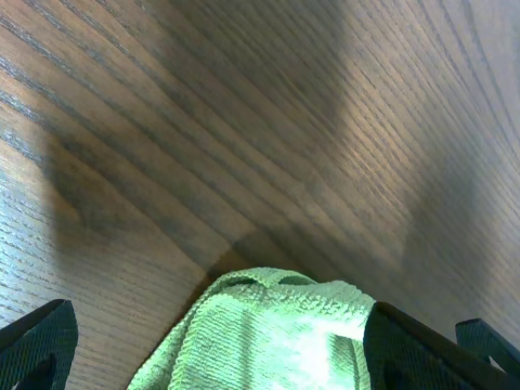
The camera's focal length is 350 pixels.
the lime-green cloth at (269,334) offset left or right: right 2.7cm
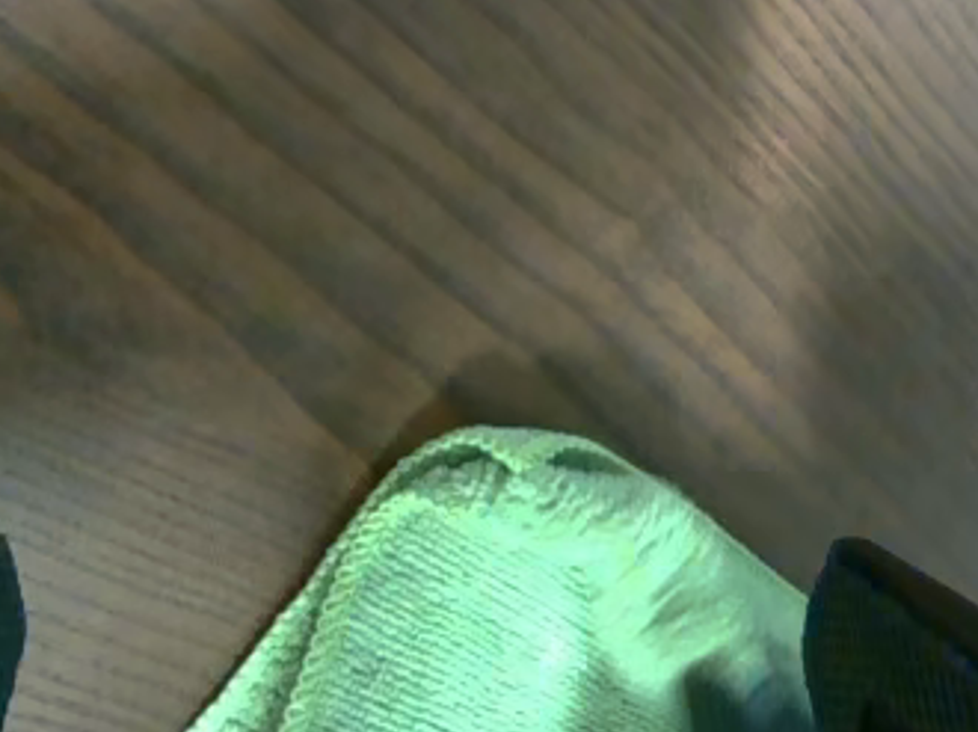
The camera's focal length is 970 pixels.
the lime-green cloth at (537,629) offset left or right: right 2.6cm
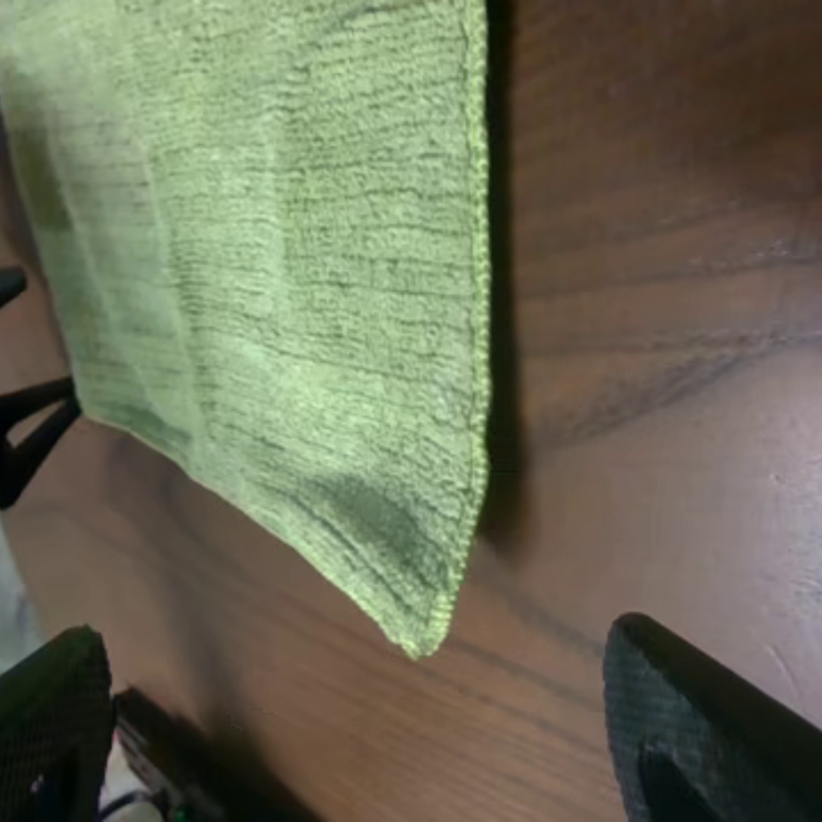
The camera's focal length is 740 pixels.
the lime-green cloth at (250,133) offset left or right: left 2.7cm
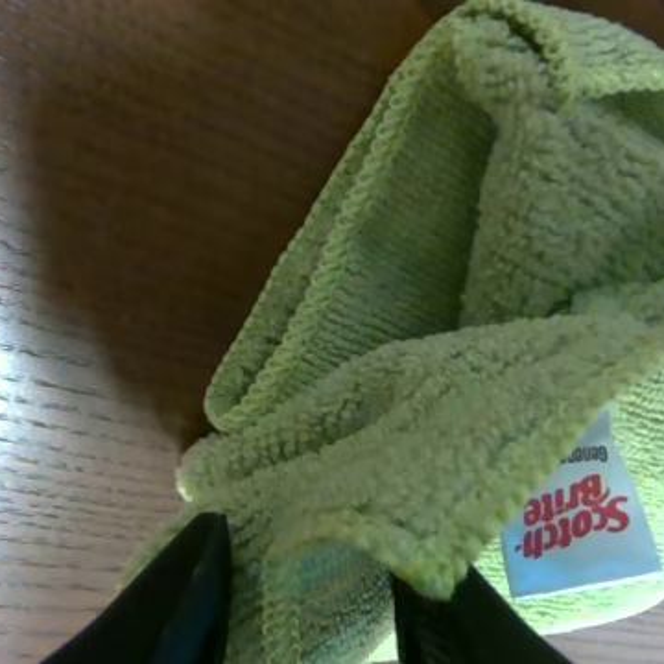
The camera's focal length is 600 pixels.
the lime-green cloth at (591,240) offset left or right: right 5.2cm
